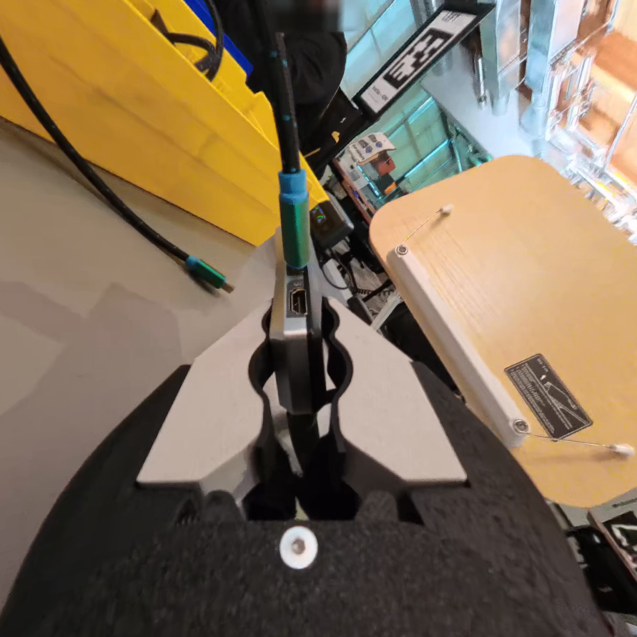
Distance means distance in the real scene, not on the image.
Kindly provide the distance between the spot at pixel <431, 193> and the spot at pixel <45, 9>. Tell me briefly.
About 351 mm, straight-line.

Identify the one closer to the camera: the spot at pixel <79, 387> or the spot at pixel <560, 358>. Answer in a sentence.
It looks like the spot at pixel <79, 387> is nearer.

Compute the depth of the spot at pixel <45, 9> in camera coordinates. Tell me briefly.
Estimated at 155 mm.

